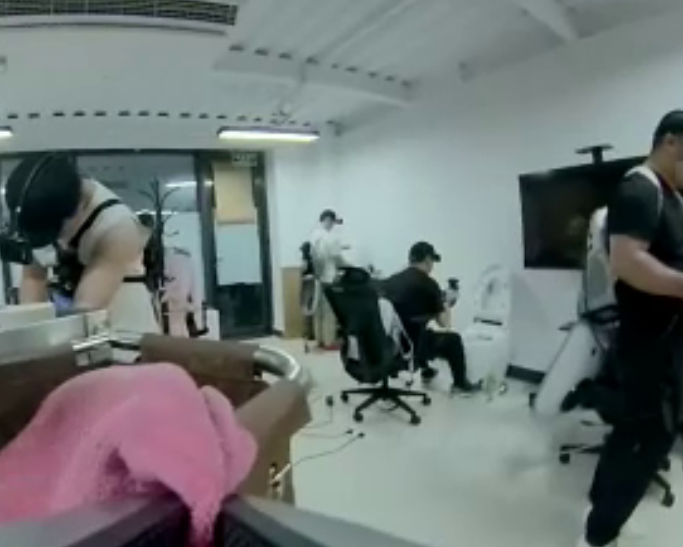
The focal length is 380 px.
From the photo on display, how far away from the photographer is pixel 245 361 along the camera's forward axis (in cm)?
52.3

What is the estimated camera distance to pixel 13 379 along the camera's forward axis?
0.340 meters

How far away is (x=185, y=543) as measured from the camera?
0.086 m

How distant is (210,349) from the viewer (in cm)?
53.5

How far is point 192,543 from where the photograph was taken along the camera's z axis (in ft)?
0.286
